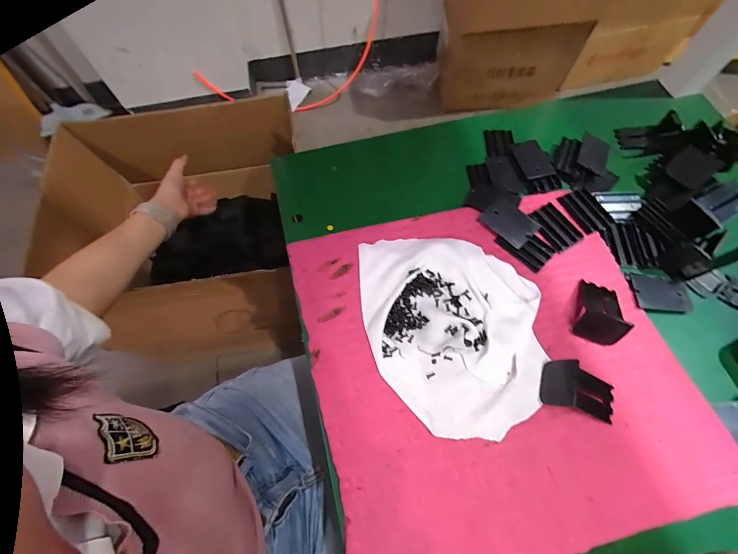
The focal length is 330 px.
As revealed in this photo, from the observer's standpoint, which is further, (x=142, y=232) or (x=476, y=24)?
(x=476, y=24)

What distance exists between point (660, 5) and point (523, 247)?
1.440 meters

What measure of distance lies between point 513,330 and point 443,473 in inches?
5.45

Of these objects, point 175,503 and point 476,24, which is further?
point 476,24

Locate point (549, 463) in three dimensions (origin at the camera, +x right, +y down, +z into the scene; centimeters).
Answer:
(14.9, 15.4, 27.6)

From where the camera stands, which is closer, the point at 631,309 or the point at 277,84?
the point at 631,309

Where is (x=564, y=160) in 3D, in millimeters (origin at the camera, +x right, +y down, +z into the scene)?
(233, -139, 398)

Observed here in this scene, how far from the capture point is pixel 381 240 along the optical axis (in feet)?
1.175

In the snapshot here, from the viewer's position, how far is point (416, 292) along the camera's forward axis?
1.094ft

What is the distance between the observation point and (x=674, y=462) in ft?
0.892

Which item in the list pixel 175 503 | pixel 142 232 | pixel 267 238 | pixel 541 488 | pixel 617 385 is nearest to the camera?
pixel 175 503

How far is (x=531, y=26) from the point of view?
3.681ft

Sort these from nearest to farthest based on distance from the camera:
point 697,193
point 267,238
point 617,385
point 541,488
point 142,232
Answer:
point 541,488, point 617,385, point 697,193, point 142,232, point 267,238

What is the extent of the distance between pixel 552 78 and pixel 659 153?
1244 millimetres

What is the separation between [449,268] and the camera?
34.3 centimetres

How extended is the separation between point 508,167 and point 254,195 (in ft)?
3.183

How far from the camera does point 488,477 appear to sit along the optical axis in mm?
271

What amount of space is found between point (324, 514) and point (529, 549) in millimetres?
264

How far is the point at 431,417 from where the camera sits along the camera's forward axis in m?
0.288

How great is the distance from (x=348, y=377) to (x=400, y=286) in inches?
3.93

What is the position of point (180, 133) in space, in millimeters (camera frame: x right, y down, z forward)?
(-470, -358, 833)

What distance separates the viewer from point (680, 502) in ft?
0.858

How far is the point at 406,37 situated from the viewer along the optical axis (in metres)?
1.349
